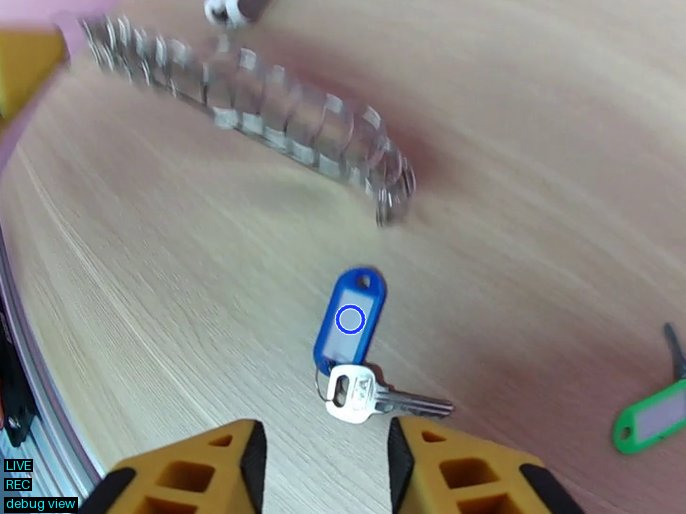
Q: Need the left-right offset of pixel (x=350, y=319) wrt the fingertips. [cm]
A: right: 1 cm
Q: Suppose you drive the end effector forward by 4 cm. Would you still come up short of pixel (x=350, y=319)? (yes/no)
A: yes
